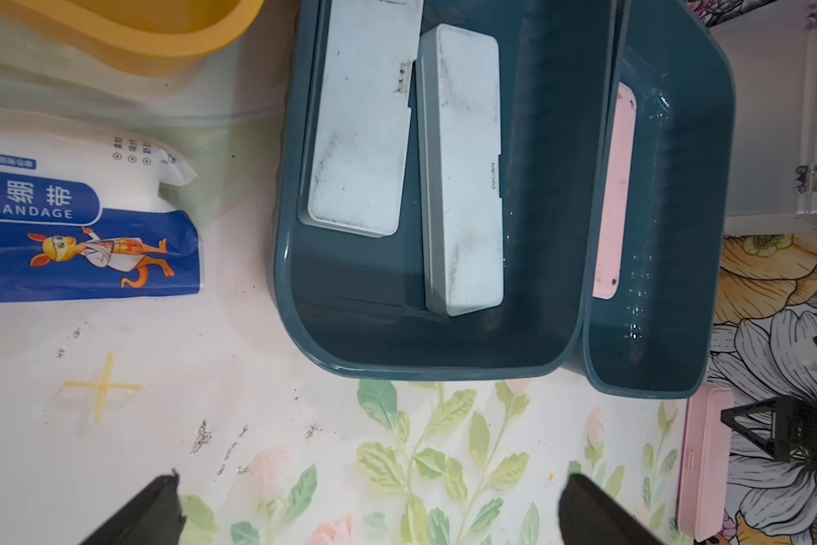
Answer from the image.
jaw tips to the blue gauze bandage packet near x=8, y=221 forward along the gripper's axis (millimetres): 90
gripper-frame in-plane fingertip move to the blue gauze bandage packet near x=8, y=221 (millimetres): 148 to the left and 34 up
